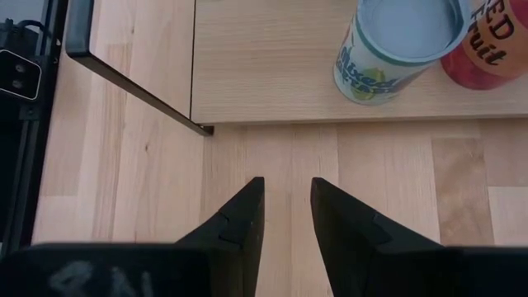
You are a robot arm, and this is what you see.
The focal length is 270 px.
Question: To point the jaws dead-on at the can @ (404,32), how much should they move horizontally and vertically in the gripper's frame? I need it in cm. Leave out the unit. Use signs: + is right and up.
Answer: 7.4, 6.6

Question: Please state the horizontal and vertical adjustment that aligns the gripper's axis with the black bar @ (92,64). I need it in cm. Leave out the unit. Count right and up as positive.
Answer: -9.0, 4.9

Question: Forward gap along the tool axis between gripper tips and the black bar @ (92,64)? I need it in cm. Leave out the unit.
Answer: 3.4

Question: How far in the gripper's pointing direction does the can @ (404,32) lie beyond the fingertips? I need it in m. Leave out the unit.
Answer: 0.080

